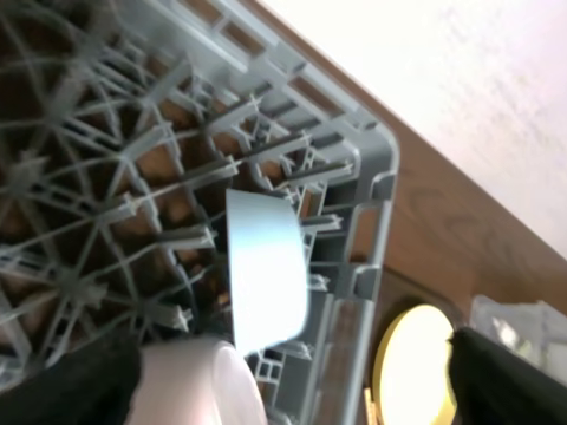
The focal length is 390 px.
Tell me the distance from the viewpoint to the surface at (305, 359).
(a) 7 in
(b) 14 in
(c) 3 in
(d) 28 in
(b) 14 in
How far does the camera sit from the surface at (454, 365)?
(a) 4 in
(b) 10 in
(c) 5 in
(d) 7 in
(a) 4 in
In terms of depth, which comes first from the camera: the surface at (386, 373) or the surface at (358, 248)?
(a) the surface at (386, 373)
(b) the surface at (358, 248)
(b) the surface at (358, 248)
